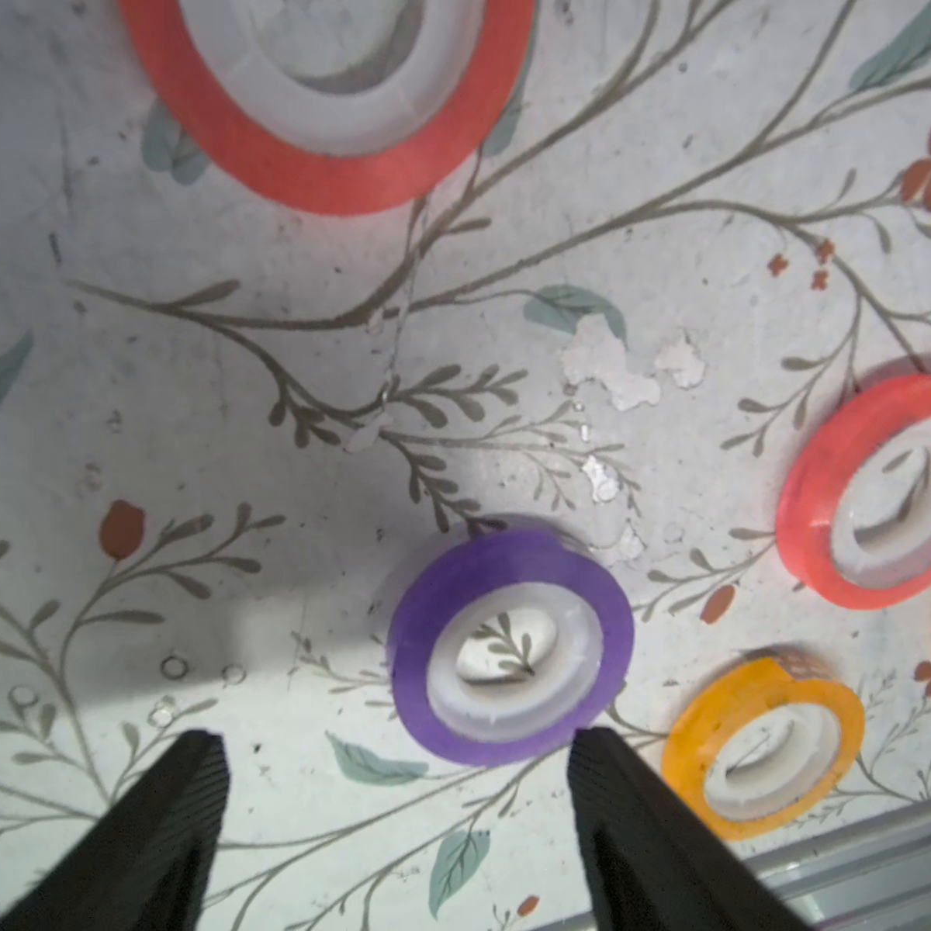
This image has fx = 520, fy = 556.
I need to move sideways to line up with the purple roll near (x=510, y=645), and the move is 22 millimetres right.
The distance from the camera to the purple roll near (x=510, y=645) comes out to 116 millimetres.
